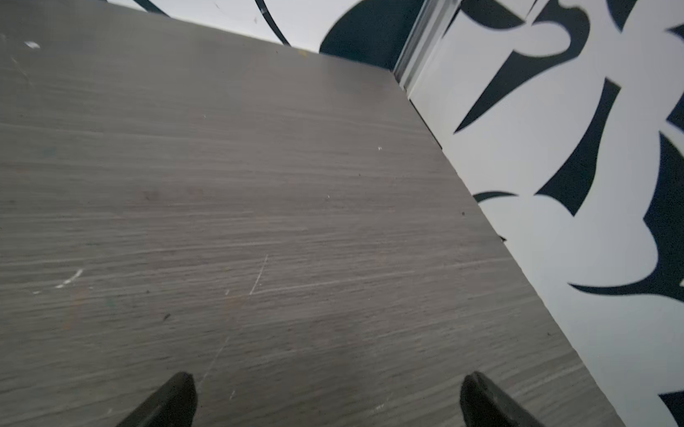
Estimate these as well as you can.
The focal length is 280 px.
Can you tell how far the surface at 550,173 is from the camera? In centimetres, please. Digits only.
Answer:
30.8
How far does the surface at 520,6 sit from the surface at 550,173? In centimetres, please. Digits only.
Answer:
18.8
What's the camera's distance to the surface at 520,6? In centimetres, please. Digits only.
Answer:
34.1
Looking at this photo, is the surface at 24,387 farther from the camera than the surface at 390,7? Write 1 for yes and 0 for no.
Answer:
0
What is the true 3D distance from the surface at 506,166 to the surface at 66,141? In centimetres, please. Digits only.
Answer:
42.2
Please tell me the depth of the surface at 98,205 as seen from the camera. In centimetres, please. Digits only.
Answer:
16.2
